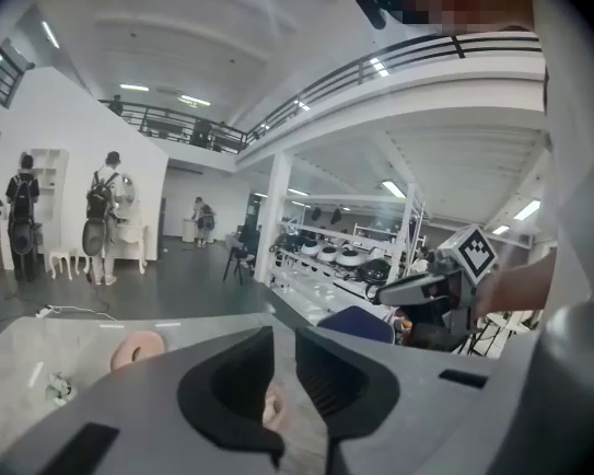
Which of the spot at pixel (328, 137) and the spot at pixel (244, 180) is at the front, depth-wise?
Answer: the spot at pixel (328, 137)
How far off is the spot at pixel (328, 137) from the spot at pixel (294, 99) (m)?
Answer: 1.91 m
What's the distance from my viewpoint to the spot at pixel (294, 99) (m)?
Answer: 2.98 m
